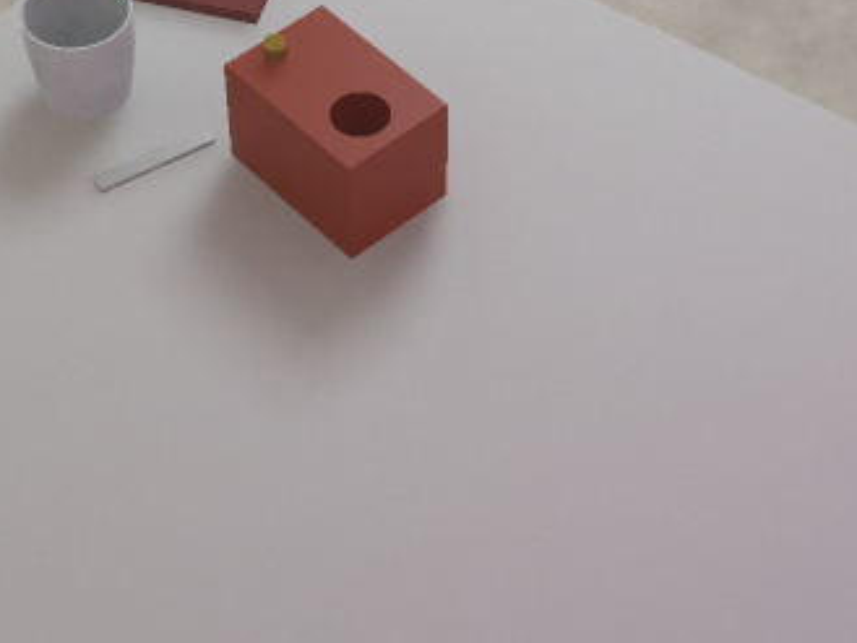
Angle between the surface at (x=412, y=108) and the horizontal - 1 degree
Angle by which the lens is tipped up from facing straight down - 38 degrees
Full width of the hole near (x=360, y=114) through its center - 3.2 centimeters
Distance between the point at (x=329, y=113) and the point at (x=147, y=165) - 12.2 centimeters
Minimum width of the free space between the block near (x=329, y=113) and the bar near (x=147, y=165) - 1.2 centimeters
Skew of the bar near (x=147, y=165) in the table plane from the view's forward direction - 57 degrees
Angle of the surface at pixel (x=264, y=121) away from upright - 1 degree
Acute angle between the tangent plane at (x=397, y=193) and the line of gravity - 0 degrees
